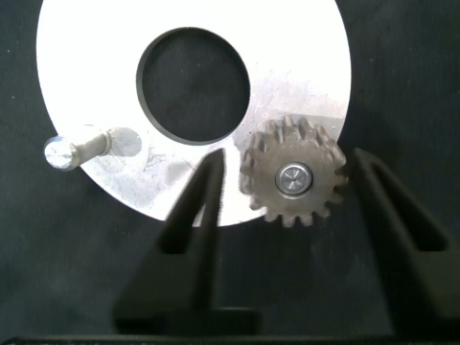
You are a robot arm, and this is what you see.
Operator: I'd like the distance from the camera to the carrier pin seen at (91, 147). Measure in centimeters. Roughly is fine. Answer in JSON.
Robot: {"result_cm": 14}
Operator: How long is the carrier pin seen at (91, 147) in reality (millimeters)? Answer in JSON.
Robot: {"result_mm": 29}
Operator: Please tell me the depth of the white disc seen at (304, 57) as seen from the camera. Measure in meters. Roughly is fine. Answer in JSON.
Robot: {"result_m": 0.13}
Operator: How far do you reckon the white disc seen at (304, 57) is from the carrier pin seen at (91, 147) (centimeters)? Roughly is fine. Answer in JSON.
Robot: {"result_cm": 10}
